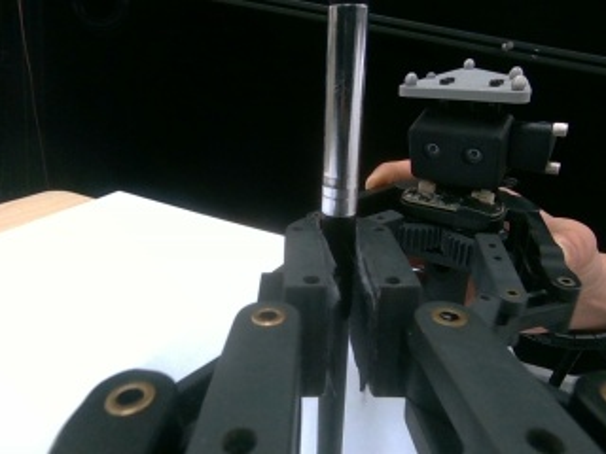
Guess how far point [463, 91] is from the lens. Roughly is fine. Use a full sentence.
The estimated depth of point [463, 91] from the camera is 0.2 metres.

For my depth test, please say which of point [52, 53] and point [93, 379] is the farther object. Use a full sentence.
Between point [52, 53] and point [93, 379], the greater distance from the camera belongs to point [52, 53].

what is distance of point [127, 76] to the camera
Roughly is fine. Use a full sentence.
Measured from the camera, point [127, 76] is 1.3 metres away.

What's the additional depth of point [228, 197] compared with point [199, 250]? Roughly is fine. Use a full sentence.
The extra depth of point [228, 197] over point [199, 250] is 0.9 metres.

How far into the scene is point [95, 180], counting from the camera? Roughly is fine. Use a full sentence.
The distance between the lens and point [95, 180] is 1.4 metres.

